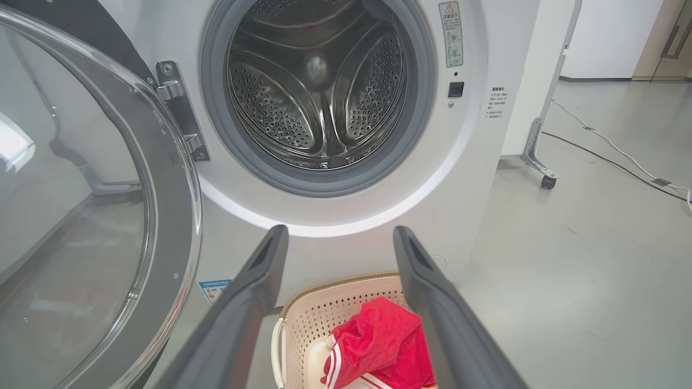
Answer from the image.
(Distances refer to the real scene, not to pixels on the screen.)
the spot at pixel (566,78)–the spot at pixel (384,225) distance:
3374 mm
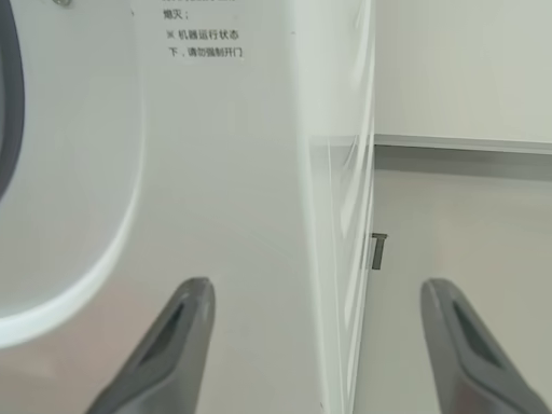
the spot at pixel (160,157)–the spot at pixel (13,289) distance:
169 mm
